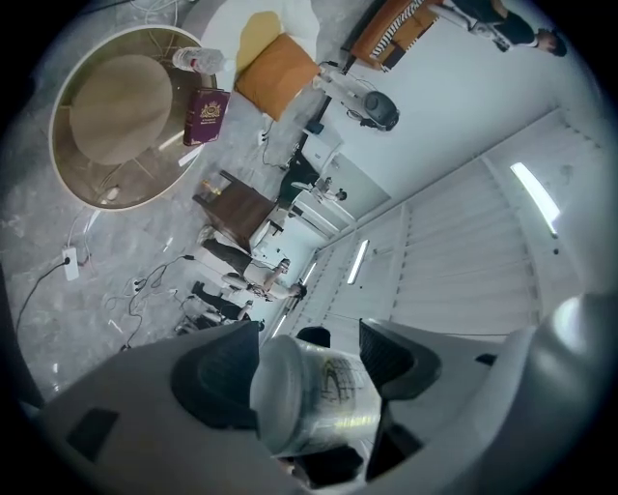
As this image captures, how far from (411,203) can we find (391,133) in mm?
1646

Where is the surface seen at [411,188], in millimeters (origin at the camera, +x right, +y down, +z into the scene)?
(2378, -1433, 2879)

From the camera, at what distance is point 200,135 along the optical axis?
0.42m

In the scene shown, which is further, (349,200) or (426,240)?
(349,200)

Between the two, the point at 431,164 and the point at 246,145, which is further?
the point at 431,164

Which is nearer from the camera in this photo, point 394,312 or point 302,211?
point 394,312

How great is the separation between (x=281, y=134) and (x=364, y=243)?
2.89 meters

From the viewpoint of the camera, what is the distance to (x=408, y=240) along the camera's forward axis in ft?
8.59

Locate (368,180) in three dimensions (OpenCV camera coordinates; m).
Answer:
(1.481, -1.763, 3.395)

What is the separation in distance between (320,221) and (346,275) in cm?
267.4

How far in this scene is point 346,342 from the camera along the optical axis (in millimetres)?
2424

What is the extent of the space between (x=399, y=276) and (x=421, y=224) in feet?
3.92

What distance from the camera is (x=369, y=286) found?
288.2 cm

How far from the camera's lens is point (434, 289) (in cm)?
161.7

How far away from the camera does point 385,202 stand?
11.918 feet

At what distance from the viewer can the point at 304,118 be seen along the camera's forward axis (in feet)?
7.02

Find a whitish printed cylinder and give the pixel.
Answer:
(315,392)

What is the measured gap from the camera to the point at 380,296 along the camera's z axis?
242.6cm
